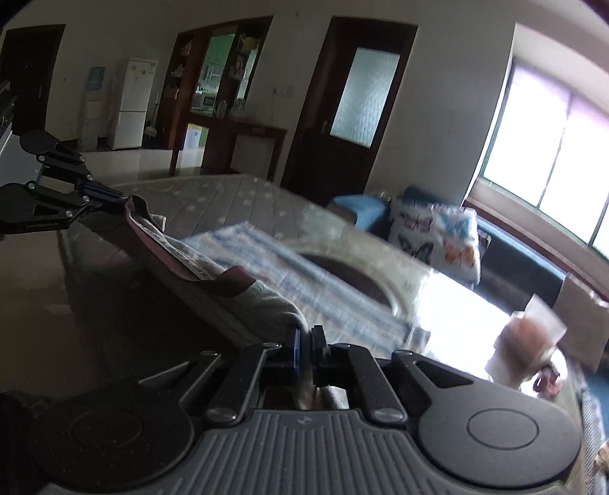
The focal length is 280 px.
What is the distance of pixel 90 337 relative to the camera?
240 millimetres

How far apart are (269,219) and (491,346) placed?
1.882ft

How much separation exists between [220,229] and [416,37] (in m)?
2.310

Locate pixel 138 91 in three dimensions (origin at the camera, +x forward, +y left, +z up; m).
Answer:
(3.072, 2.474, 2.550)

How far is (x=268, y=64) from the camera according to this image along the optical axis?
97.75 inches

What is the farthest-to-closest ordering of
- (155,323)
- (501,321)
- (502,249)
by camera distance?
(502,249), (501,321), (155,323)

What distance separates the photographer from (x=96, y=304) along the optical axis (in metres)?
0.282

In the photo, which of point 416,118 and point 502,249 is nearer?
point 502,249

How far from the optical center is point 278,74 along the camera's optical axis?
2.455 meters

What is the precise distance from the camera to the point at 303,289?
0.449 m

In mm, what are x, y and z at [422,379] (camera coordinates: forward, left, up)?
(70, -33, -33)

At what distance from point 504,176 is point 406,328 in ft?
8.449

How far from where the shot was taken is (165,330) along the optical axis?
0.293 m

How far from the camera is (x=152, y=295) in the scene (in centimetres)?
33.2

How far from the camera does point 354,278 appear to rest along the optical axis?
540 millimetres

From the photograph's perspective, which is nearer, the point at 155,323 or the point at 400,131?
the point at 155,323

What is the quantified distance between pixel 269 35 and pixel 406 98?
5.897ft

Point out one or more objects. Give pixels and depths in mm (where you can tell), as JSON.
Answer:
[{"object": "maroon-trimmed hem", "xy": [167, 244]}, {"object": "striped blue-and-white cloth", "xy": [305, 266], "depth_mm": 502}]
